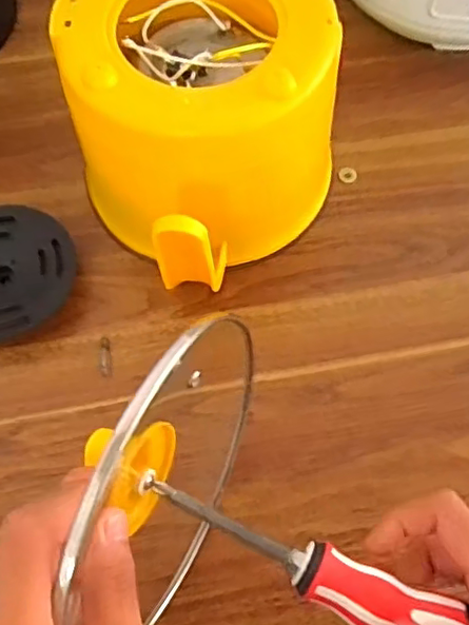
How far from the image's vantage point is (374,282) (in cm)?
41.0

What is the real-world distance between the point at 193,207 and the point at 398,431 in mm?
176

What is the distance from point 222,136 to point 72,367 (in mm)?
165

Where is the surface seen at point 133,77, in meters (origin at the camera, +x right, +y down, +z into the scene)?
(-0.052, -0.119, 0.328)

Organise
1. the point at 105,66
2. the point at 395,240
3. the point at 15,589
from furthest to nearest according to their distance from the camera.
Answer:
1. the point at 395,240
2. the point at 105,66
3. the point at 15,589

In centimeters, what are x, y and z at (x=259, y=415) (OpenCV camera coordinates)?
(1.5, 6.2, 36.9)

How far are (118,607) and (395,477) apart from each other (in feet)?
0.615

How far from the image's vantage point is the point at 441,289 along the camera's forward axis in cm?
40.7

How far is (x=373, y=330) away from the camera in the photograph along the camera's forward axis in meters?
0.393

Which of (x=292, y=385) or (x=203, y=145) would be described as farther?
(x=292, y=385)

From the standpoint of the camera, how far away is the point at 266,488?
352 millimetres

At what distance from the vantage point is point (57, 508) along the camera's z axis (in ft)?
0.667

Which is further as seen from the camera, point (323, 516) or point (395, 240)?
point (395, 240)

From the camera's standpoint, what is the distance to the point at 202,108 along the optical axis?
323 millimetres

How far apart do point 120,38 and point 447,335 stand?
0.853 ft

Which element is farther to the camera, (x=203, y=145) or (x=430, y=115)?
(x=430, y=115)

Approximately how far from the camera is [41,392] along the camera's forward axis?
0.379 m

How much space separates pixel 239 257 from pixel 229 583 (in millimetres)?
198

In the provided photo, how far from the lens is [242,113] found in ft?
1.069

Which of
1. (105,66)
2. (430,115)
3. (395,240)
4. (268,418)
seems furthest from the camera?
(430,115)

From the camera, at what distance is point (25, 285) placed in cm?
39.9

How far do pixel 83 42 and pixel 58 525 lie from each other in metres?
0.257

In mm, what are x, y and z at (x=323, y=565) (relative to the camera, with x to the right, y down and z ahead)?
(37, 105, 254)
